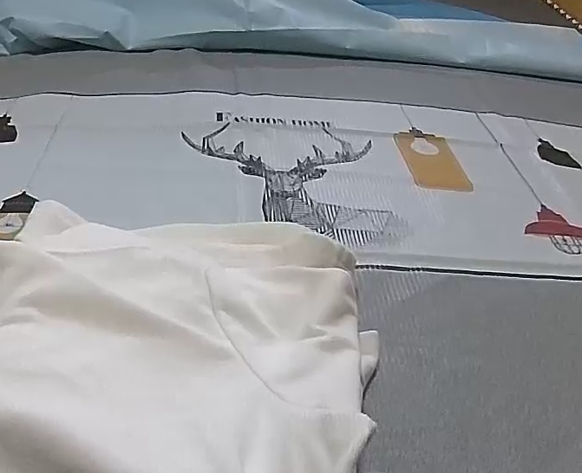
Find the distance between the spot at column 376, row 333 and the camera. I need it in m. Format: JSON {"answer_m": 0.410}
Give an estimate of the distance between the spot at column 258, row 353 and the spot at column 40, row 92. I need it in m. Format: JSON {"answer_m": 0.523}
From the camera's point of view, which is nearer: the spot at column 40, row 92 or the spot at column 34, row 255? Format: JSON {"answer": "spot at column 34, row 255"}
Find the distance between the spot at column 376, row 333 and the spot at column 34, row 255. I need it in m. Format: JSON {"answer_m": 0.216}
